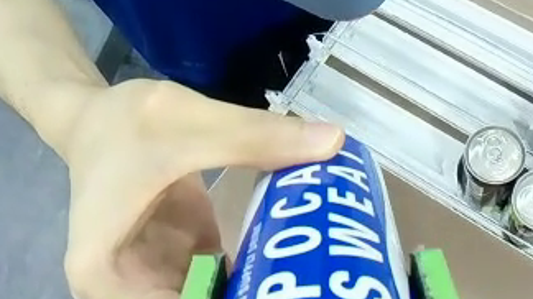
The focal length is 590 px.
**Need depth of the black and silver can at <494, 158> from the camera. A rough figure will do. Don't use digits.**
Four hundred seventy-three millimetres

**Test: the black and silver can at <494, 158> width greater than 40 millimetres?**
Yes

